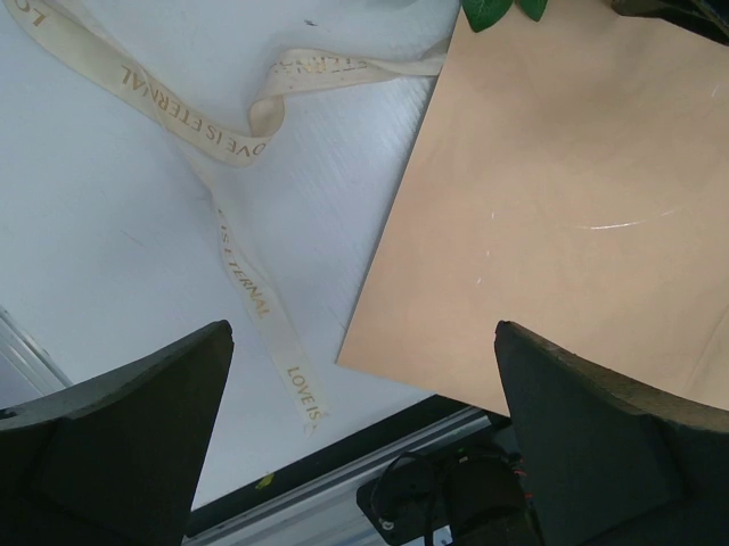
Tool tip moves 7 cm along its heading. Still short of the cream ribbon afterwards? yep
Side offset from my fingertips to the cream ribbon? [centimeters] Digits only. Positive means left. 17.0
